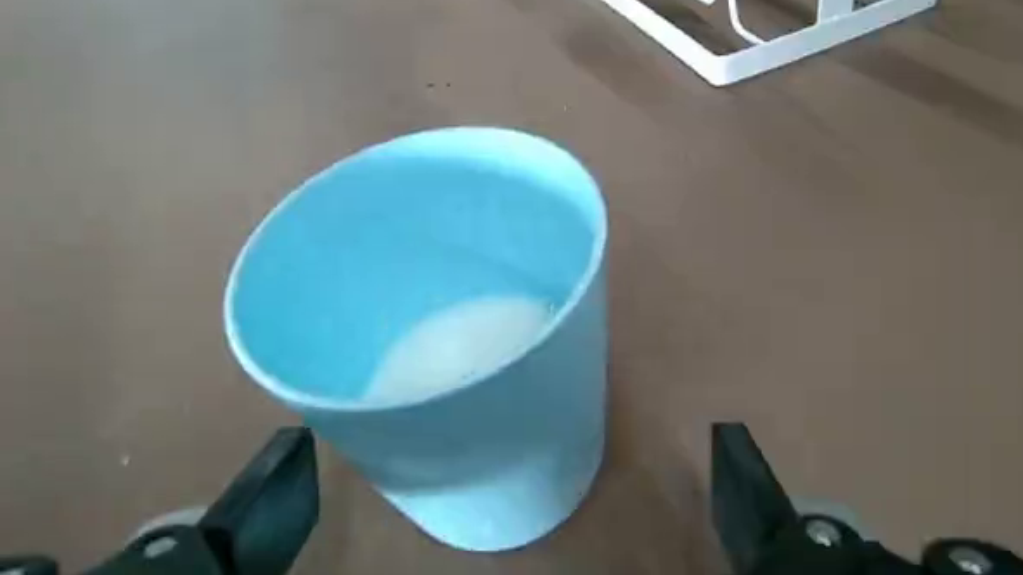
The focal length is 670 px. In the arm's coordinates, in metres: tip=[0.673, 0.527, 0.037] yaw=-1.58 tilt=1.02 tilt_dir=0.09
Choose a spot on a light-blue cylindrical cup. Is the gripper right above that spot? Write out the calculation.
Light-blue cylindrical cup: at (412, 302)
Spot straight below the gripper: (543, 495)
Error right in the picture ≈ -0.029 m
Error up in the picture ≈ 0.036 m
Picture right, in the arm's axes = (cos(yaw), sin(yaw)) = (cos(-1.58), sin(-1.58)) = (-0.009, -1.000)
Picture up, in the arm's axes = (-sin(yaw), cos(yaw)) = (1.000, -0.009)
Move = error right · picture right + error up · picture up = -0.029 · (-0.009, -1.000) + 0.036 · (1.000, -0.009) = (0.036, 0.029) m
New position = tip + move = (0.673, 0.527) + (0.036, 0.029) = (0.709, 0.556) m
Distance to move = √(0.036² + 0.029²) = 0.046 m
Lined up (within 0.02 m)? 0.046 ≥ 0.02, so no
